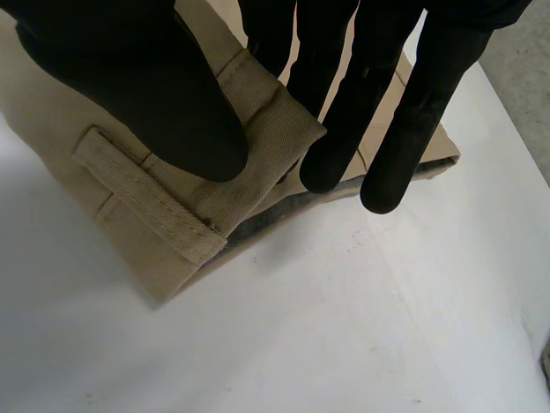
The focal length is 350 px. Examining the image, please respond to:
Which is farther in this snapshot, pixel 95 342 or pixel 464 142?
pixel 464 142

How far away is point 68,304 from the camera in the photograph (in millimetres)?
135

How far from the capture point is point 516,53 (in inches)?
23.27

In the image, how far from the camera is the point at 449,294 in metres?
0.271

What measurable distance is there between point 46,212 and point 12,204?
0.012 meters

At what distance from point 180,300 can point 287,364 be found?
0.063 m

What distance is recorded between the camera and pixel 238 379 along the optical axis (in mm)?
158

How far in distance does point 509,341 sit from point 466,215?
11.6cm

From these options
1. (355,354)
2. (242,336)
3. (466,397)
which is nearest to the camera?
(242,336)

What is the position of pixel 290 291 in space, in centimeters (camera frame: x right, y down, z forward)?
(0.8, 4.5, 18.6)

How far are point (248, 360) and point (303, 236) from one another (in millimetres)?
75

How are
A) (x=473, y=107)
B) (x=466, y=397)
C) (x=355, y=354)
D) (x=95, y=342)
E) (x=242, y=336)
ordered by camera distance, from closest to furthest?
1. (x=95, y=342)
2. (x=242, y=336)
3. (x=355, y=354)
4. (x=466, y=397)
5. (x=473, y=107)

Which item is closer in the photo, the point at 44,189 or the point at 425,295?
the point at 44,189

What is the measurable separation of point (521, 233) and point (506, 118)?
0.910 ft

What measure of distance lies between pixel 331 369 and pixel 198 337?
3.00 inches

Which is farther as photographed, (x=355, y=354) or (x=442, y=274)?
(x=442, y=274)

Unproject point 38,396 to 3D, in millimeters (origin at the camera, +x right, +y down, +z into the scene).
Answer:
(-83, 67, 121)

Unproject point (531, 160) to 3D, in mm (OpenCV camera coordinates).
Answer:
(452, -81, 605)

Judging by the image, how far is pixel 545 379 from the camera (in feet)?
1.025

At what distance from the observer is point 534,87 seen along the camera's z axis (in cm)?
58.5

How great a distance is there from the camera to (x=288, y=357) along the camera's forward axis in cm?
17.3

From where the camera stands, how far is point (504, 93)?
61.6 centimetres

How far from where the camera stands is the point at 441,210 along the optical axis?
0.311 metres
